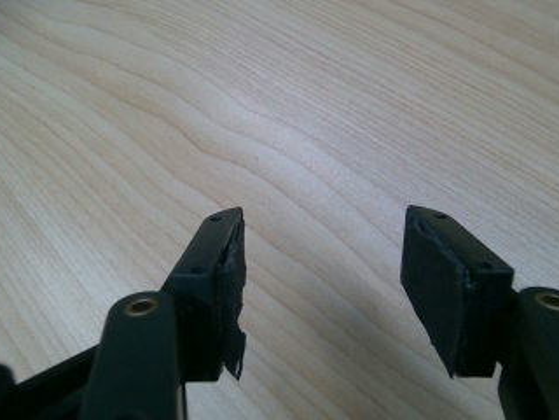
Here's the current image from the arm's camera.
Question: Note to self: check how much farther the spot at (435, 191) is from the camera than the spot at (483, 284).
A. 7.6 cm
B. 4.3 cm
Answer: A

Question: what is distance between the spot at (423, 102) and the spot at (294, 116)
A. 9.1 cm
B. 5.5 cm
C. 15.0 cm
Answer: B

Question: i need the depth for the spot at (294, 116)
A. 16.4 cm
B. 36.7 cm
C. 24.6 cm
Answer: A

Question: How far off is the spot at (278, 144) from whoever took this picture?
A. 15.9 cm
B. 3.6 cm
C. 7.5 cm
Answer: A

Question: What distance is the spot at (423, 102) from the camera at?
A. 24.9 cm
B. 15.8 cm
C. 39.2 cm
Answer: B

Question: The spot at (483, 202): less than 8 cm from camera?
A. Yes
B. No
Answer: B

